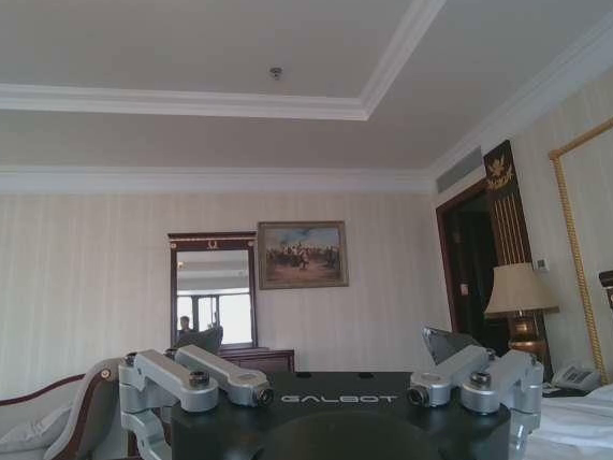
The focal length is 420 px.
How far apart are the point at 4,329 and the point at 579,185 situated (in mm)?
4084

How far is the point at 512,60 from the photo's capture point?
2.562 meters

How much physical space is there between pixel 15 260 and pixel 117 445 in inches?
64.58

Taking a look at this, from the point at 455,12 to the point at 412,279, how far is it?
7.824 feet

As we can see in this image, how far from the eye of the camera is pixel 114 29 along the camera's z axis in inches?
86.50

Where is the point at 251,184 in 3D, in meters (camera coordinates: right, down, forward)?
(-0.496, -0.412, 3.837)

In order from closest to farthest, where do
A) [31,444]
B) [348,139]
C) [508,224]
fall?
[31,444] < [508,224] < [348,139]

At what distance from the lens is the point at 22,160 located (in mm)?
3276

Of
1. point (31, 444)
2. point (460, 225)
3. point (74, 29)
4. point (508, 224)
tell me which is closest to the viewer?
point (74, 29)

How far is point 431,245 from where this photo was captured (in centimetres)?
404.7

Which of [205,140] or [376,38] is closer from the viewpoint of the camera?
[376,38]

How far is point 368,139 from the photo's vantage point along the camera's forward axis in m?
3.450

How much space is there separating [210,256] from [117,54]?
1.726 metres

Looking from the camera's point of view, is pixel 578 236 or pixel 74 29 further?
pixel 578 236

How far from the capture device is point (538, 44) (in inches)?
95.68

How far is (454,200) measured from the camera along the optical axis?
3.775m

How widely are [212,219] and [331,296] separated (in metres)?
1.247

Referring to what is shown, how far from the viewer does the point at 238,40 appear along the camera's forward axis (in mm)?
2363

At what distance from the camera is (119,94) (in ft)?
8.972

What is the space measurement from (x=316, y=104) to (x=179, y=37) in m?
1.077

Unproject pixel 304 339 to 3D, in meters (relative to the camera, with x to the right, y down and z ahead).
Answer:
(-0.018, 0.937, 3.591)

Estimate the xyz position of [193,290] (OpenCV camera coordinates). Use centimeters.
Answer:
(-93.5, 50.7, 348.1)

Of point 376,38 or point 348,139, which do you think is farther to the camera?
point 348,139
